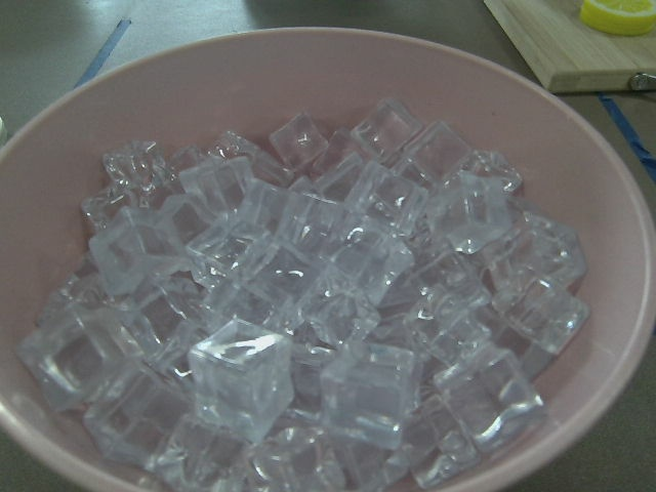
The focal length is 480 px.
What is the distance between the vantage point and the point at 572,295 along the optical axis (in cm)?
15.4

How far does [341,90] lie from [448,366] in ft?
0.44

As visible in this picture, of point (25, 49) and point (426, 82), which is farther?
point (25, 49)

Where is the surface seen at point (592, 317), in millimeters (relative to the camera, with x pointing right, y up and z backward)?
(80, -21, -143)

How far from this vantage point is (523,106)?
188 millimetres

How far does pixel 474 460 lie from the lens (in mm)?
133

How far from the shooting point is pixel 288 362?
14.4cm

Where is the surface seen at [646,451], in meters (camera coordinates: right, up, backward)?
(0.125, -0.080, -0.186)

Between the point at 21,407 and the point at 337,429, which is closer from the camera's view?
the point at 21,407

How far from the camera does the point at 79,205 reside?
18.3 centimetres

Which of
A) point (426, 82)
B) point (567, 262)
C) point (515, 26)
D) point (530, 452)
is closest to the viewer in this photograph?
point (530, 452)

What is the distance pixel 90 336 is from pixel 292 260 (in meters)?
0.07

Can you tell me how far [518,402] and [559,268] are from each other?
50 millimetres

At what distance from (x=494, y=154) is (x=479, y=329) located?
79 millimetres

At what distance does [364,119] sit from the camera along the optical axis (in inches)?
8.80

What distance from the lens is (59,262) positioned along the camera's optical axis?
0.17m

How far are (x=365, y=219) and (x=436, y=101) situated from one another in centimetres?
6.6

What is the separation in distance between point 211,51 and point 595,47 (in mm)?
317

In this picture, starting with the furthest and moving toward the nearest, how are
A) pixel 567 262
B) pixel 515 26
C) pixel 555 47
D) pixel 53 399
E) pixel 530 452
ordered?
1. pixel 515 26
2. pixel 555 47
3. pixel 567 262
4. pixel 53 399
5. pixel 530 452

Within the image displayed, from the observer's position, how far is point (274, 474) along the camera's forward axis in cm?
12.8

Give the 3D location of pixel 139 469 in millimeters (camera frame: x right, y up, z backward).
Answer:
(-50, -59, -127)

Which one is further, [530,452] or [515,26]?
[515,26]

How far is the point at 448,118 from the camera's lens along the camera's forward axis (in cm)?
20.6
